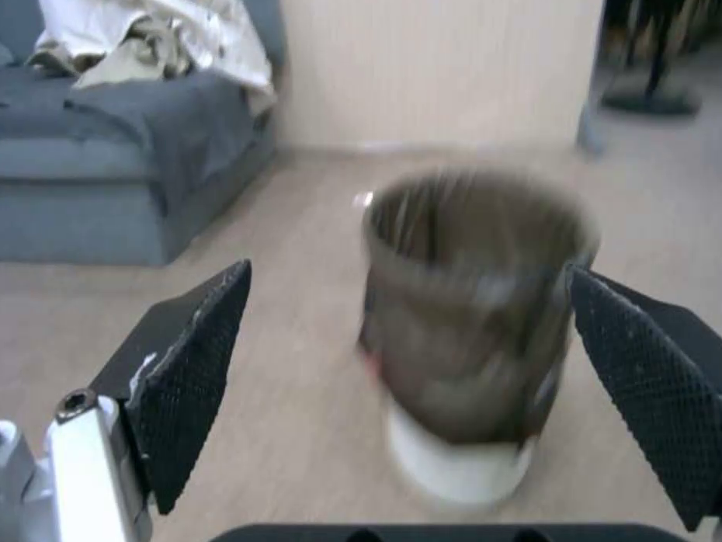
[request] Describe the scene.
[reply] A blurry trash can with a dark, see-through liner folded over its rim stands on a beige floor between two black gripper fingers. Behind it on the left is a blue-grey sofa with crumpled light-coloured fabric on it. A pale panel or wall is in the background, with a dark round base on the floor at the upper right.
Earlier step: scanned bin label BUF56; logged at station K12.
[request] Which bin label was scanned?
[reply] The scanned bin label was BUF56.
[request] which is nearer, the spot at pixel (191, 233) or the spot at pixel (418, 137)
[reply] Closer: the spot at pixel (191, 233)
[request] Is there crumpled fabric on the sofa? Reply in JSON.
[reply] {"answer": "yes"}
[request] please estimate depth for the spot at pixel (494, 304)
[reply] It's roughly 31.5 cm from the lens.
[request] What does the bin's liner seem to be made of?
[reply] Thin plastic
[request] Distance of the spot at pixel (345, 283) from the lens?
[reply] Approximately 82.3 cm.
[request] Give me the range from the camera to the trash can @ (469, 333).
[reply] 33.3 cm.
